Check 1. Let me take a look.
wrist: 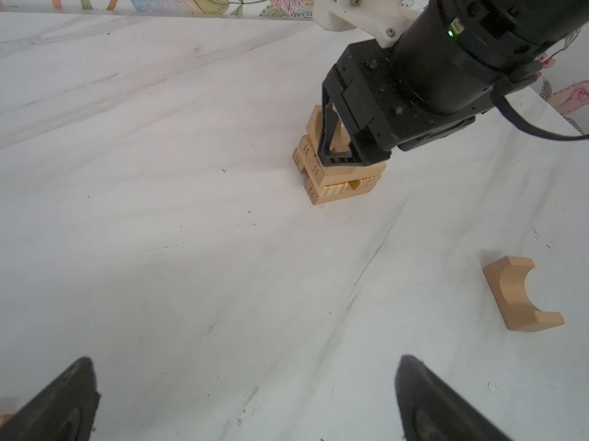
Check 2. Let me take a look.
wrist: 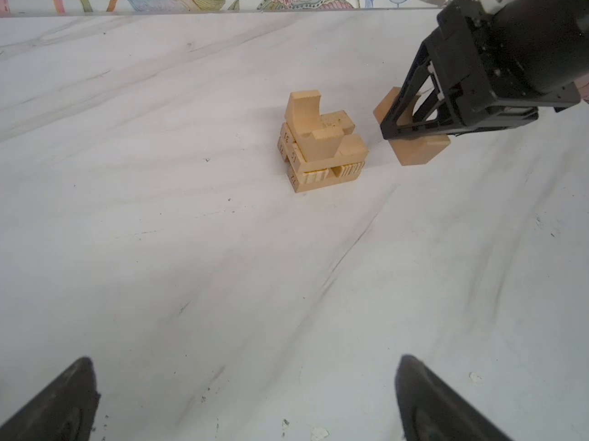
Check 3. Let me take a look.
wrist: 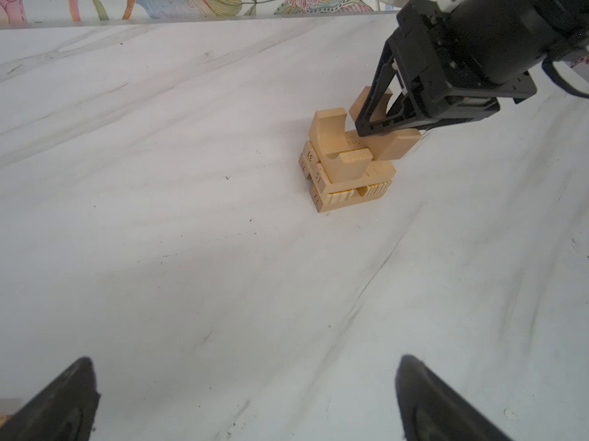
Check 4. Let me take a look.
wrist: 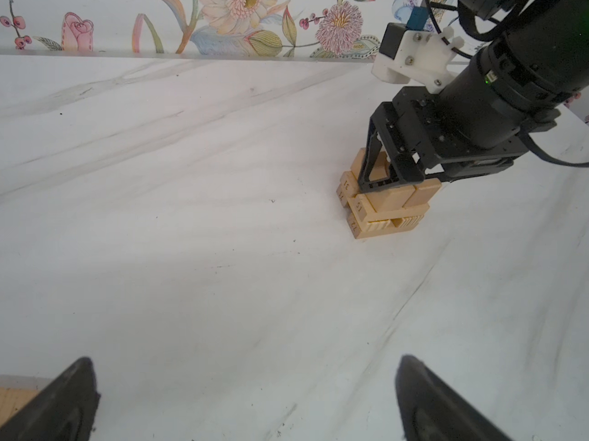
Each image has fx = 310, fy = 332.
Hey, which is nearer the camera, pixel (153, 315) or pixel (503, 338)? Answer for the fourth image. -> pixel (153, 315)
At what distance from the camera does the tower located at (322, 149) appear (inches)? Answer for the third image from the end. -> approximately 11.1 inches
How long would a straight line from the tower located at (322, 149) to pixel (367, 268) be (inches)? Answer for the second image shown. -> approximately 4.4 inches
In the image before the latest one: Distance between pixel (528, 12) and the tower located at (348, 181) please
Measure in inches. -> approximately 6.0 inches
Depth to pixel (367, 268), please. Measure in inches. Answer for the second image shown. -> approximately 11.9 inches
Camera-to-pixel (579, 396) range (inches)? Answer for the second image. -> approximately 11.6 inches
